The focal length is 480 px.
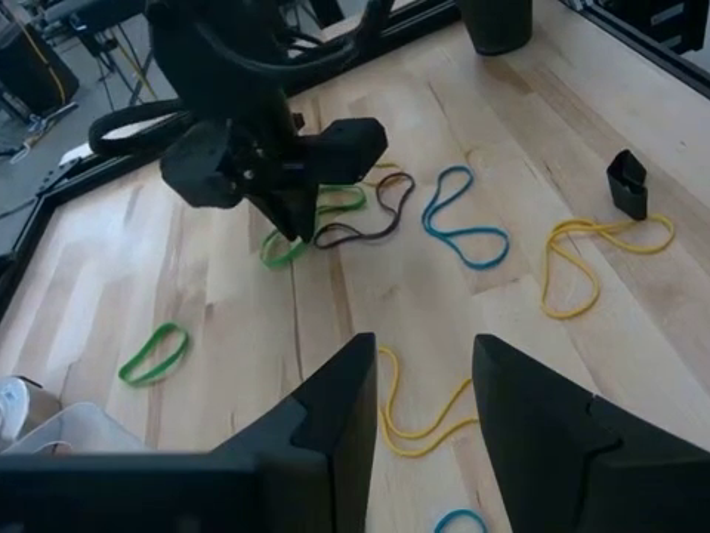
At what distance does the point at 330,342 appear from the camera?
352 mm

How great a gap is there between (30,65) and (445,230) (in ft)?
14.359

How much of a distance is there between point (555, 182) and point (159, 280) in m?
0.381

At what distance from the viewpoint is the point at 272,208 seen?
40.2 cm

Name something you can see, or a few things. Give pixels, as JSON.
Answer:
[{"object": "green band", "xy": [281, 258]}]

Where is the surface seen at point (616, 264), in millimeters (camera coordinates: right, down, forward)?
(169, -1, 299)

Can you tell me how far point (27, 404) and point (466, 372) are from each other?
347mm

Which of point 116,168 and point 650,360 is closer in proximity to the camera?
point 650,360

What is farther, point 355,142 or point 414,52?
point 414,52

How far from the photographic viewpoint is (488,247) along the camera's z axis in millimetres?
350

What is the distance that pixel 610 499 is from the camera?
0.052 metres

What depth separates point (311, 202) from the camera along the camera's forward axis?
0.403m

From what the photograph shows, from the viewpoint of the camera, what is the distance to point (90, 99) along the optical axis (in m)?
3.917

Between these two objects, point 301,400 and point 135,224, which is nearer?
point 301,400

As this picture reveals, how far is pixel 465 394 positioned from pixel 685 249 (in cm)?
16.6

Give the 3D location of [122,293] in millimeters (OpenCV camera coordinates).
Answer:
(-236, 28, 499)

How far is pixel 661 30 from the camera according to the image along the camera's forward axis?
0.624 meters

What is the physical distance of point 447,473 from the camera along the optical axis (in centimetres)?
26.0
